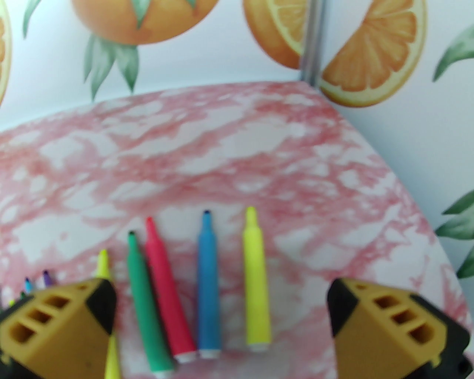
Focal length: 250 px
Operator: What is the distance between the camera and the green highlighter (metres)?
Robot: 0.116 metres
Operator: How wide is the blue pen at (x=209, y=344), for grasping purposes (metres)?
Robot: 0.014 metres
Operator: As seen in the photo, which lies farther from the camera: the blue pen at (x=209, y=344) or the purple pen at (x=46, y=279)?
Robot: the purple pen
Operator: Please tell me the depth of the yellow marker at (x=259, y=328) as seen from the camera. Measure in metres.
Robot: 0.135 metres
